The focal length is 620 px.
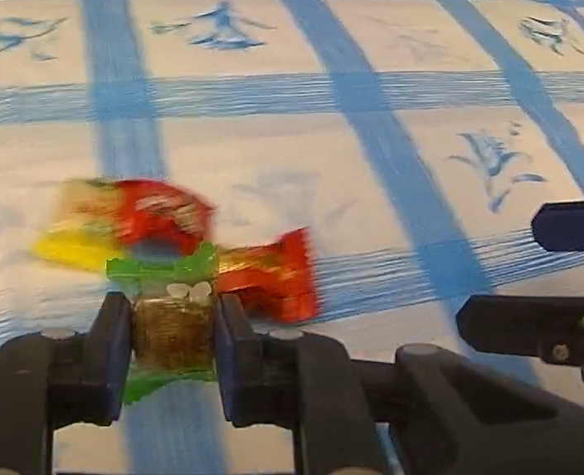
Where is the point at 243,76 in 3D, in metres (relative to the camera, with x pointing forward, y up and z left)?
(0.297, 0.078, 0.023)

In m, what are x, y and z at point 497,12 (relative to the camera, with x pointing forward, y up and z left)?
(0.404, 0.152, -0.151)

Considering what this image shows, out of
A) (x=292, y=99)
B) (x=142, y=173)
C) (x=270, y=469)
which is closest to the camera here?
(x=270, y=469)

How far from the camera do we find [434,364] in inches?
3.81

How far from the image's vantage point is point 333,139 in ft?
0.92

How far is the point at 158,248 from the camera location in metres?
0.21

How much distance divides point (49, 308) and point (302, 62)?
18.7cm

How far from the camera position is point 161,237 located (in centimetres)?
21.2

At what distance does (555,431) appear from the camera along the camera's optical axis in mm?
74

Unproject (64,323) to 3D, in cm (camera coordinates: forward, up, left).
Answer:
(19.4, -3.0, 7.4)

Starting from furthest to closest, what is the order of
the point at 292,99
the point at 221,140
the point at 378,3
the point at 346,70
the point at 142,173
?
the point at 378,3 → the point at 346,70 → the point at 292,99 → the point at 221,140 → the point at 142,173

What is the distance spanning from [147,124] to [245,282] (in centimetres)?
9.8

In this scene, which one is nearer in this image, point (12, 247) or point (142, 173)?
point (12, 247)

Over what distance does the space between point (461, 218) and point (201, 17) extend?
0.18m

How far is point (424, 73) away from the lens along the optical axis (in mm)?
332

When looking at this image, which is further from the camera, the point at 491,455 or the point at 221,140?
the point at 221,140

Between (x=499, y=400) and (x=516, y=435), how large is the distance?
1.4cm

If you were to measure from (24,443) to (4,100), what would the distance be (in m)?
0.23

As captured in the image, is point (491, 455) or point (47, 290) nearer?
point (491, 455)

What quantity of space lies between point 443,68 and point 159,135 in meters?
0.17

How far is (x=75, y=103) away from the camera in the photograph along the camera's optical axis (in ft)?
0.86

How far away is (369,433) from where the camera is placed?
0.08m

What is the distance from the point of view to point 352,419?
0.08 metres
